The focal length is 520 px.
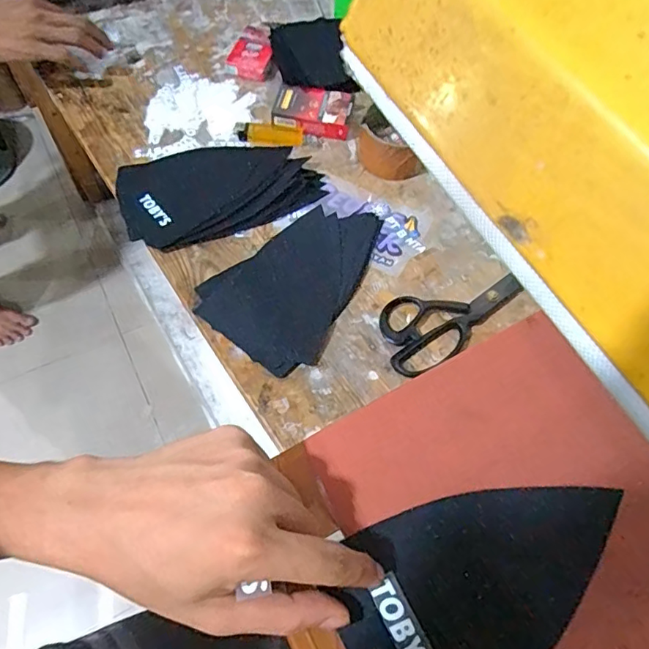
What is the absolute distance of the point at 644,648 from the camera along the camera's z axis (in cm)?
26.2

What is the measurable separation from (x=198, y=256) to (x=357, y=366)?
0.20 m

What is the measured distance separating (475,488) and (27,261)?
144.0 centimetres

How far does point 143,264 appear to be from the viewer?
4.252 ft

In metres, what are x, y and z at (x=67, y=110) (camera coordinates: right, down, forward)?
(-0.311, -0.259, 0.632)

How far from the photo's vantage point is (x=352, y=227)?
562mm

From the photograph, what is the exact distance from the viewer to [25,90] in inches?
60.94

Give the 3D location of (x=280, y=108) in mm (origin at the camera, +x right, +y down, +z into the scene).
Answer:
(-51, -256, 618)

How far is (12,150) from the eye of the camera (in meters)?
1.52

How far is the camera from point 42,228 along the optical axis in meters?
1.44

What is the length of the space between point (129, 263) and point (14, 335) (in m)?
0.33

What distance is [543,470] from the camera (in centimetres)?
30.3

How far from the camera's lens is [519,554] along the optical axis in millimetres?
285

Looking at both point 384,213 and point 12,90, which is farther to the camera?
point 12,90

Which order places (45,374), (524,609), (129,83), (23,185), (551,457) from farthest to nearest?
(23,185)
(45,374)
(129,83)
(551,457)
(524,609)

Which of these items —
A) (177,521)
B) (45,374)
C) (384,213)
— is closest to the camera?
(177,521)

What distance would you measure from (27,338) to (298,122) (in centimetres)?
100.8

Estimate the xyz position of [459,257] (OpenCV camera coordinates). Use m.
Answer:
(0.142, -0.070, 0.550)

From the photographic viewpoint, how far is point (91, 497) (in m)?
0.25

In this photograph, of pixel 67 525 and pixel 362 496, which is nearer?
pixel 67 525

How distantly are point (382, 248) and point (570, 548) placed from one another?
344 mm

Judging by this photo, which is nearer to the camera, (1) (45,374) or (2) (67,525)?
(2) (67,525)

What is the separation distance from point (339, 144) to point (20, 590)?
1026 mm
